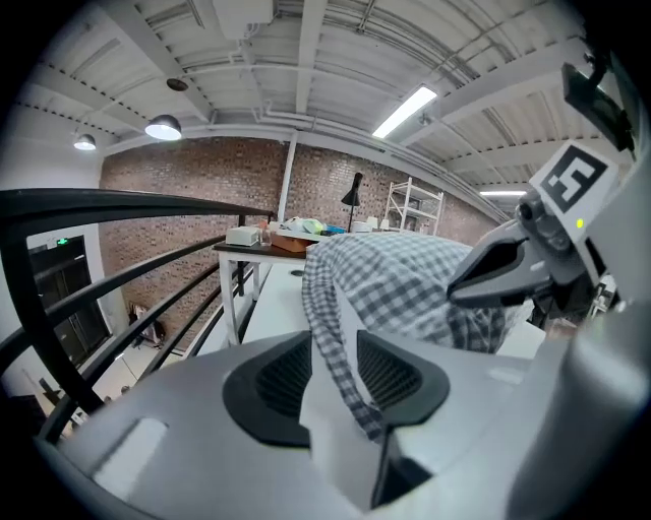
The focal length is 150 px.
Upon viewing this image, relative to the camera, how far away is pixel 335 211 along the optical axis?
298.1 centimetres

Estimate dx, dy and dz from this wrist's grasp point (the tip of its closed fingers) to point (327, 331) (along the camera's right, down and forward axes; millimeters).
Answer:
(-12, 63, 114)

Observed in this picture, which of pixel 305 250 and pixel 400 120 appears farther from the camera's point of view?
pixel 400 120

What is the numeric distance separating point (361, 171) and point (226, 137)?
9.206ft

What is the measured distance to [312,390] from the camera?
0.473ft

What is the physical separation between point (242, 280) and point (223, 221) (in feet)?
6.306

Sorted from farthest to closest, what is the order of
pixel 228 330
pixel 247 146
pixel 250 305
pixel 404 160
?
pixel 404 160 → pixel 247 146 → pixel 250 305 → pixel 228 330

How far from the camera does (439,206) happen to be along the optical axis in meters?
2.714

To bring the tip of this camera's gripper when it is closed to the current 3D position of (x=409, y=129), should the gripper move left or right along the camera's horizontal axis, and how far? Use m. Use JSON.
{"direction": "right", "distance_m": 1.376}

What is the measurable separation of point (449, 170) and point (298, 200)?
140.10 inches

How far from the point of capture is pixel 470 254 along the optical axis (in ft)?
0.491

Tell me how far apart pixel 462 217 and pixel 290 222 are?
509.4 cm

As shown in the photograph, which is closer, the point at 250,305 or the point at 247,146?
the point at 250,305

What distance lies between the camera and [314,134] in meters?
2.505

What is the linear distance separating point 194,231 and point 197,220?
218mm

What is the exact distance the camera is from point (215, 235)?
102.49 inches

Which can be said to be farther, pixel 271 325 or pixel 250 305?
pixel 250 305

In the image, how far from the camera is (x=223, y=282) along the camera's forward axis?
2.464 feet

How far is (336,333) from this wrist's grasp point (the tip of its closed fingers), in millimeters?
135

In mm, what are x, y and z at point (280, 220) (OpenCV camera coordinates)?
(-896, -652, 2665)

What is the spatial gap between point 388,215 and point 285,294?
3.322m

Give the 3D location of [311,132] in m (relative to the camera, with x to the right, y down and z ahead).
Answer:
(-0.351, -2.412, 2.489)

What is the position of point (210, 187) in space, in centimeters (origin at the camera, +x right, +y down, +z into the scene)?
(-231.7, -134.9, 238.6)

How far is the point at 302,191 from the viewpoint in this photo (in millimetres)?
2770

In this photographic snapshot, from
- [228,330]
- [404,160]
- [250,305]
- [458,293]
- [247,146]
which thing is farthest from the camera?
[404,160]

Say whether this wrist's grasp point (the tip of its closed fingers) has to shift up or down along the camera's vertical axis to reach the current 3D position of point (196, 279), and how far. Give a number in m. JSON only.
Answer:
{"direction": "down", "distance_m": 0.065}

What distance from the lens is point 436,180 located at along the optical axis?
125.64 inches
